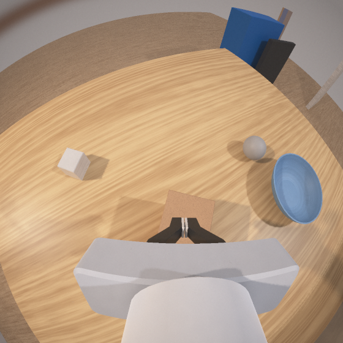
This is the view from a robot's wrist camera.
Based on this photo, what's the distance between the bowl at (296, 188) and the block at (74, 164), in cm? Digits only. Answer: 48.8
Based on this photo, what's the distance between pixel (278, 184) and the ball at (254, 147), in cm? Digits only. Answer: 10.9
Based on this photo, what's the distance between pixel (300, 200) and pixel (323, 137), in cm? Digits only. Answer: 241.3
Based on this photo, what's the distance between pixel (220, 178) and pixel (195, 143), in cm? Digits only. Answer: 9.2
Based on this photo, what's the distance between pixel (258, 139) and pixel (96, 52), in cm? Digits only. Answer: 282.8
how much further back is the bowl at (296, 188) compared to the block at (74, 164)
In cm, please. Digits only. Answer: 6.2
The ball at (254, 147) — depth, in cm? Digits only. Answer: 31.6
Is the camera more than 110 centimetres away from pixel (96, 52)? Answer: Yes.
